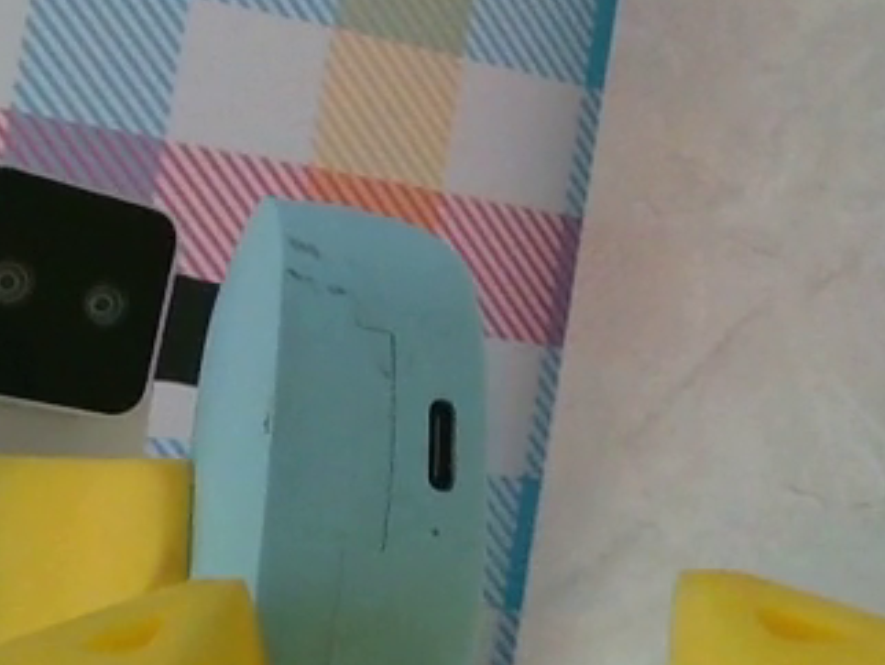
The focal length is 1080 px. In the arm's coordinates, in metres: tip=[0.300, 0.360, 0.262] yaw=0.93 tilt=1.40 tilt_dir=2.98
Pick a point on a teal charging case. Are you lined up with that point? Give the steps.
Teal charging case: pixel (344, 394)
Going straight down, the gripper lands: right of the image
Error right in the image ≈ 0.001 m
Error up in the image ≈ 0.021 m
Image right, in the arm's axes = (cos(yaw), sin(yaw)) = (cos(0.93), sin(0.93)) = (0.598, 0.802)
Image up, in the arm's axes = (-sin(yaw), cos(yaw)) = (-0.802, 0.598)
Move = error right × image right + error up × image up = 0.001 × (0.598, 0.802) + 0.021 × (-0.802, 0.598) = (-0.016, 0.013) m
Goal = tip + move = (0.300, 0.360) + (-0.016, 0.013) = (0.284, 0.373) m
Distance to move = √((-0.016)² + 0.013²) = 0.021 m
Lined up (within 0.02 m)? 0.021 ≥ 0.02, so no
